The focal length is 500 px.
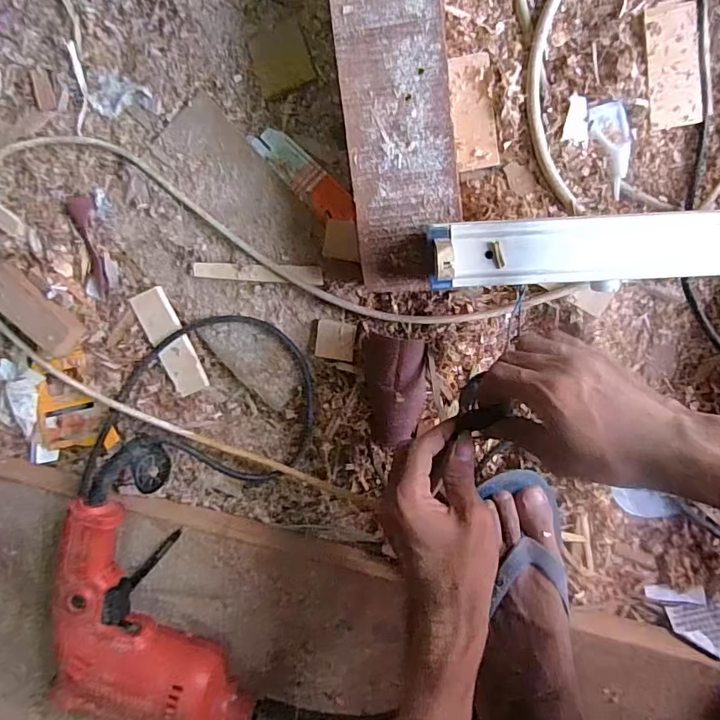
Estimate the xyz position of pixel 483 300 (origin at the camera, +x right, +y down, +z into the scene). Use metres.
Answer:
(0.112, -0.055, 0.431)

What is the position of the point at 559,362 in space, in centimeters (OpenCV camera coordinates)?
(12.7, 0.0, 30.4)

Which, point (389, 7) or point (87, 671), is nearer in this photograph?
point (389, 7)

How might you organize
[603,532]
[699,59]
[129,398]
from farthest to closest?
[129,398] → [603,532] → [699,59]

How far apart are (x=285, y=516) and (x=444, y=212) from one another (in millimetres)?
329

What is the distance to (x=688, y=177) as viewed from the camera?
392 millimetres

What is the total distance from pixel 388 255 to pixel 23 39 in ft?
1.408

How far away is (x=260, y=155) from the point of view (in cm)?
46.0

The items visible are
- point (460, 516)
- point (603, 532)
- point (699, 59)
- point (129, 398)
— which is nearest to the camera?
point (460, 516)

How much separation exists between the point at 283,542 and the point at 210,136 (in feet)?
1.261

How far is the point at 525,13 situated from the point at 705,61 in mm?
154

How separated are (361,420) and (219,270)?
193mm

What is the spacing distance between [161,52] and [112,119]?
0.262 ft

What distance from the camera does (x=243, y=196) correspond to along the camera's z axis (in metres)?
0.467

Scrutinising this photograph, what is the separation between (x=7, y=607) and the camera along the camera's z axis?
0.571 metres

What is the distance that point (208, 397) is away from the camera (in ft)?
1.707

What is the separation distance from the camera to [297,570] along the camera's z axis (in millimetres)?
486

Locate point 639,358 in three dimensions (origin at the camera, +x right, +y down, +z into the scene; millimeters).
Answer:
(256, -3, 434)

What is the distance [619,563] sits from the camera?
468 mm

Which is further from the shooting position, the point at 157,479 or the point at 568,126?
the point at 157,479

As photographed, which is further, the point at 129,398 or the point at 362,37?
the point at 129,398

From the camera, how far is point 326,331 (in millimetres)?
464

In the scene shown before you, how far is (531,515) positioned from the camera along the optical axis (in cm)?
42.2
